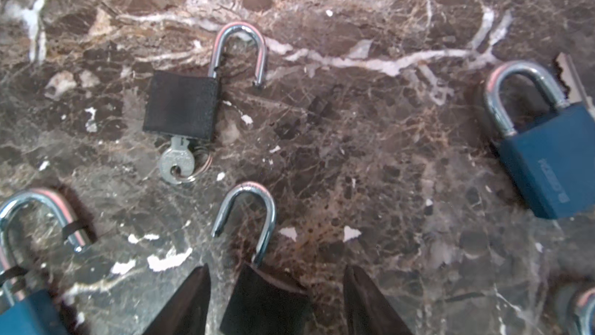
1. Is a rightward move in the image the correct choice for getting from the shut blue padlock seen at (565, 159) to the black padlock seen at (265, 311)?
No.
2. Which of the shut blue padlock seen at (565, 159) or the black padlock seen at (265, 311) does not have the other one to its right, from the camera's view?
The shut blue padlock.
